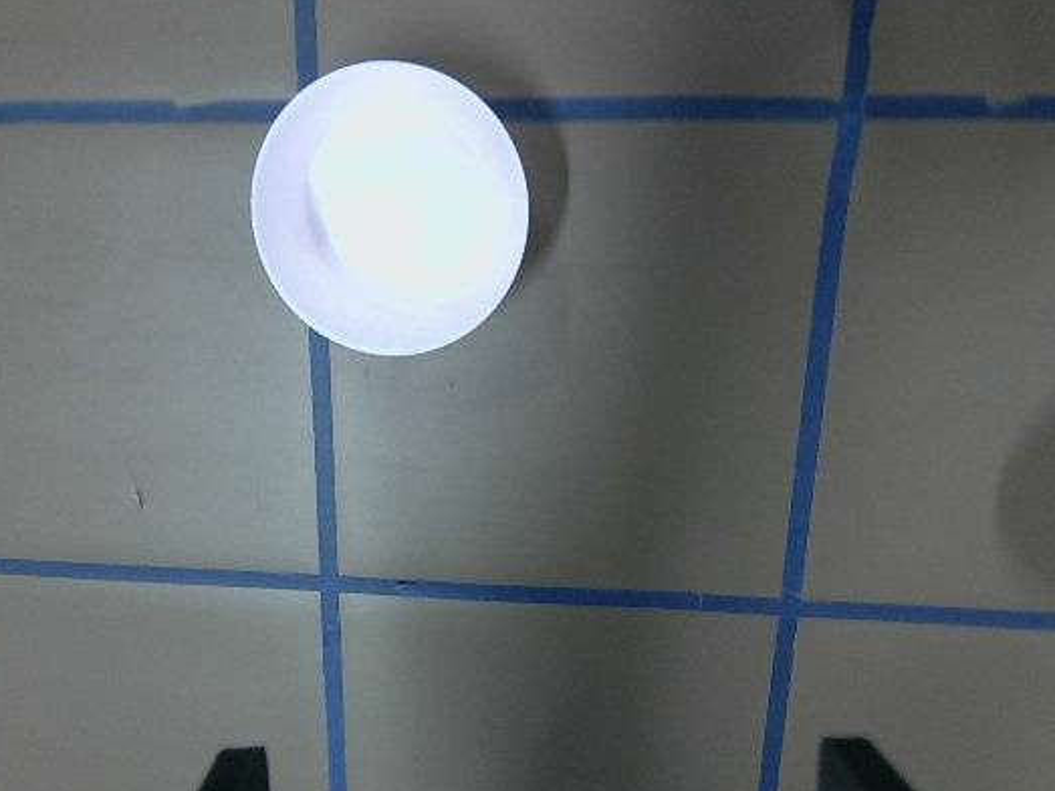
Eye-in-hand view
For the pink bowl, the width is 4.8 inches.
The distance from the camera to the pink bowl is 17.5 inches.
